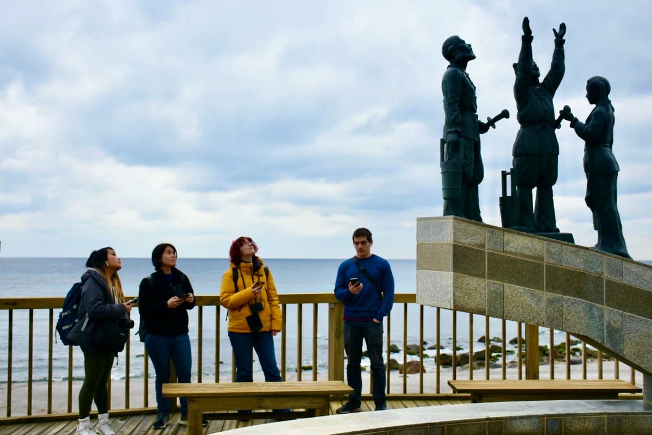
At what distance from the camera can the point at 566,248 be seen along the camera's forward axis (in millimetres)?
4688

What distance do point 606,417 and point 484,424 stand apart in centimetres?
102

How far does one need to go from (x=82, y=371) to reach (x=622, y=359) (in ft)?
44.7

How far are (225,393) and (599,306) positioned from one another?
2863mm

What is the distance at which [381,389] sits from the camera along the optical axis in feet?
17.9

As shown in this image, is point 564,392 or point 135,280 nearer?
point 564,392

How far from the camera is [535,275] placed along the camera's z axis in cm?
462

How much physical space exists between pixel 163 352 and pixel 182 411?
0.55m

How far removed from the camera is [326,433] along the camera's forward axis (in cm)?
389

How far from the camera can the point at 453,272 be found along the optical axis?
174 inches

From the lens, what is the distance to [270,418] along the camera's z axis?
5.16m

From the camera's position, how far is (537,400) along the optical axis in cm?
525

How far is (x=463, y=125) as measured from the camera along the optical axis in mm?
5293

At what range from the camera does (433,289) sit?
15.2 feet

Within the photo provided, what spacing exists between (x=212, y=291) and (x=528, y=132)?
43.6 m

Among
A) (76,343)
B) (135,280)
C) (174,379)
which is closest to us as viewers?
(76,343)

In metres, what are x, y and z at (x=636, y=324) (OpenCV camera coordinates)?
(2.38, 0.82, 4.82)

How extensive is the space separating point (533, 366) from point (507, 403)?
1754 mm

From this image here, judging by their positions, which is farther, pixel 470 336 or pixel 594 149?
pixel 470 336

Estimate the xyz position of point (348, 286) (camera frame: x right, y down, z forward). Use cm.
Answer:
(19, 59, 543)

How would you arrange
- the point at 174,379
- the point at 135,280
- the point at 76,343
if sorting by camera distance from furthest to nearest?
the point at 135,280
the point at 174,379
the point at 76,343

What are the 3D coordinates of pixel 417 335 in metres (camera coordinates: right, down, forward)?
(3.60, 4.65, 24.83)

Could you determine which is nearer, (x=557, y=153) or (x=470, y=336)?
(x=557, y=153)
